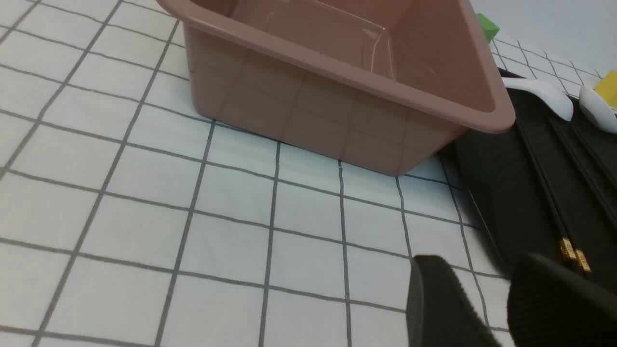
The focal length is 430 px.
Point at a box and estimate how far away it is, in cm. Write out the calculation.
Location: (337, 111)
Opposite edges: (191, 88), (505, 88)
Apparent span = 505 - 191 = 314 px
Actual span ≈ 20.5 cm
Depth = focal length × actual span / apparent span = 430 × 20.5 / 314 = 28.1 cm
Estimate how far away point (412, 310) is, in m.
0.110
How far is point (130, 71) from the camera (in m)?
0.305
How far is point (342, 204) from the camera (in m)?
0.294
